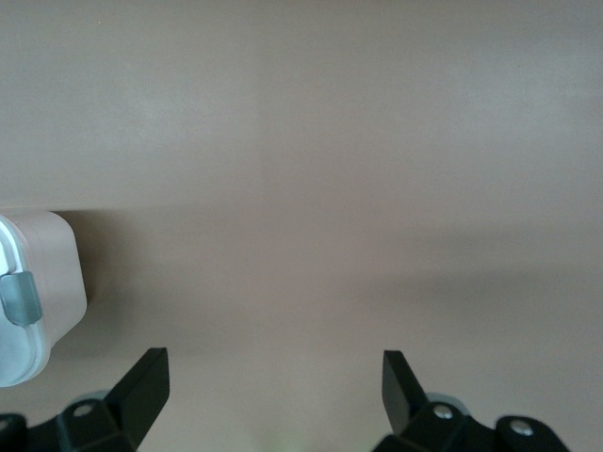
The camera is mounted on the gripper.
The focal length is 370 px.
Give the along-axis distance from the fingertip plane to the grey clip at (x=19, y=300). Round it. 11 in.
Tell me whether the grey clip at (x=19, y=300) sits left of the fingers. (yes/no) Yes.
